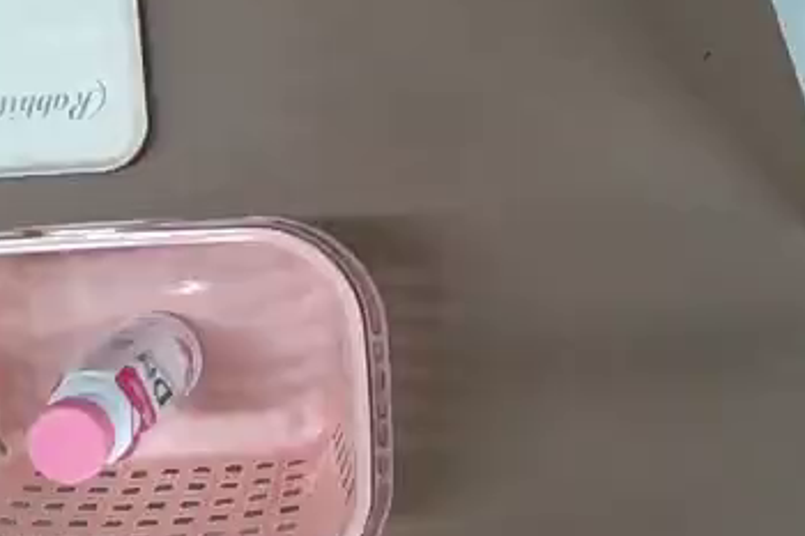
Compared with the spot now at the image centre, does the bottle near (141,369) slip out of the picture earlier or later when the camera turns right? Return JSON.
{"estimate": "earlier"}
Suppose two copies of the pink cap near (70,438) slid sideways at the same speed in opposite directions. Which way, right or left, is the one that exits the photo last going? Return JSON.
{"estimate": "right"}
